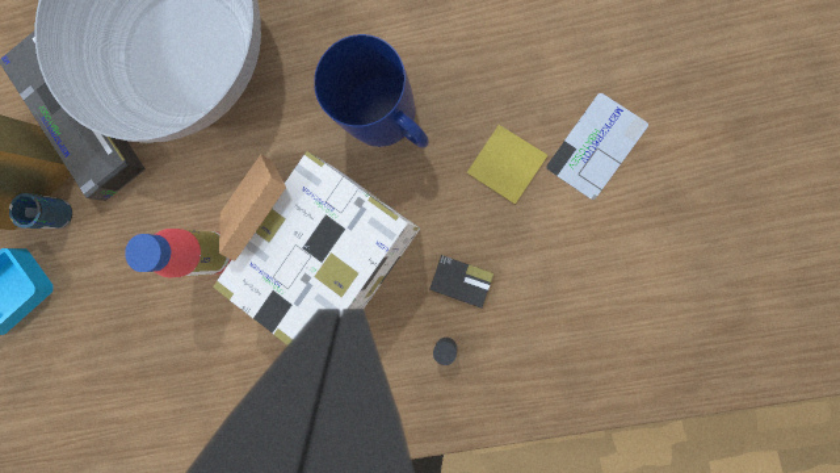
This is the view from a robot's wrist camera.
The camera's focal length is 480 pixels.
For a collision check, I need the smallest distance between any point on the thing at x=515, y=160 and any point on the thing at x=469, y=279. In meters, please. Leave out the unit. 0.068
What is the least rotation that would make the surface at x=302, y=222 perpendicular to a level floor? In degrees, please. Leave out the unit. 90
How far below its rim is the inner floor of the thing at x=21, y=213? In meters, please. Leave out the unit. 0.036
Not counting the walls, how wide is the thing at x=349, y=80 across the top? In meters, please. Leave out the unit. 0.073
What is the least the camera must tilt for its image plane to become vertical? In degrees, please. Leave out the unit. 83
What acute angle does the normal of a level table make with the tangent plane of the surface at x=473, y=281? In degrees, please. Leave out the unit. 90
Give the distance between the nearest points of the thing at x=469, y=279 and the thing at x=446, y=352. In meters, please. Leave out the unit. 0.037
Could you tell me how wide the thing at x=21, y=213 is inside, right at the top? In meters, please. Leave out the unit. 0.028
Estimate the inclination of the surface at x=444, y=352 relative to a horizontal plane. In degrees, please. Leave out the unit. 0
